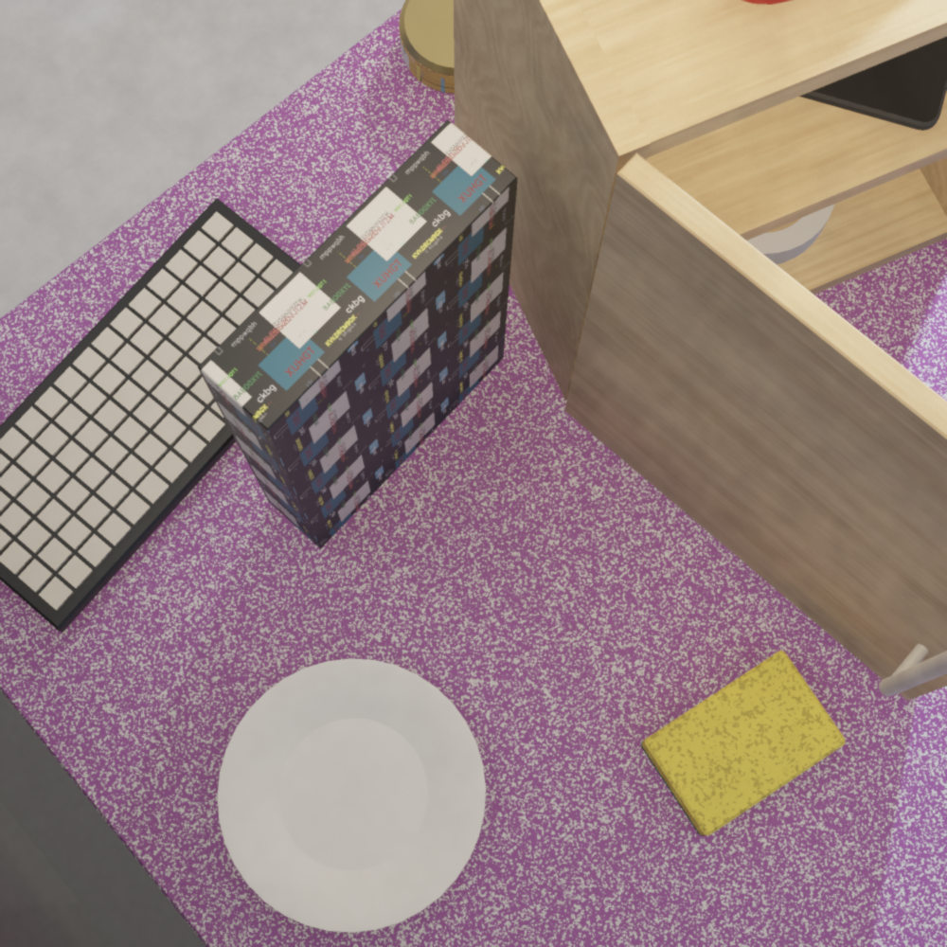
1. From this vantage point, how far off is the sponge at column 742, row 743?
0.976 meters.
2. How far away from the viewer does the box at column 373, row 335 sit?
0.783 meters.
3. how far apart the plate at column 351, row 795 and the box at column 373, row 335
0.350 meters.
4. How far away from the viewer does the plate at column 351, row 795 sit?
0.987 meters.
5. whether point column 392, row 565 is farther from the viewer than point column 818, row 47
Yes.
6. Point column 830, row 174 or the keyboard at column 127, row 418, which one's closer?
Point column 830, row 174.
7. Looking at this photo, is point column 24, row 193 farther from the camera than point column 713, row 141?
Yes.
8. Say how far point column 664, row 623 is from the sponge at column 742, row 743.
0.098 meters.
